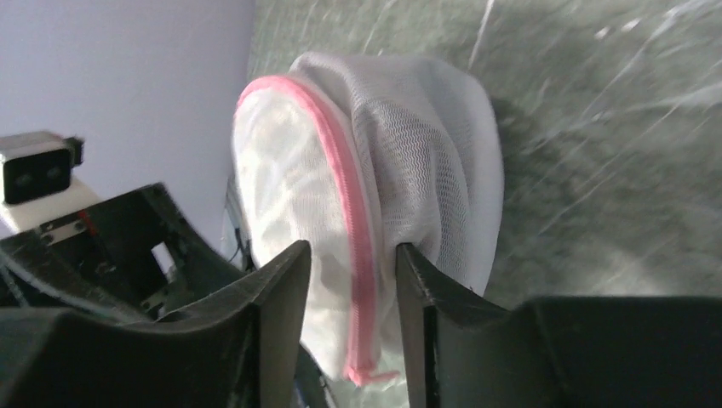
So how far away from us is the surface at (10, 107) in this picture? 526 millimetres
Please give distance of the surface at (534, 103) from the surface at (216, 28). 577 millimetres
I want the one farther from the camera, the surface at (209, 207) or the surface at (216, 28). the surface at (209, 207)
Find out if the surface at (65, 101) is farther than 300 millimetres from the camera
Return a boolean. true
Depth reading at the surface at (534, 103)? 184 millimetres
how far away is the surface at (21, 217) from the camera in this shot 254 millimetres
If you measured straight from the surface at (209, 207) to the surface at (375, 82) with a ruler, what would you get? 693 millimetres
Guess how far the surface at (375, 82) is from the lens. 144 millimetres
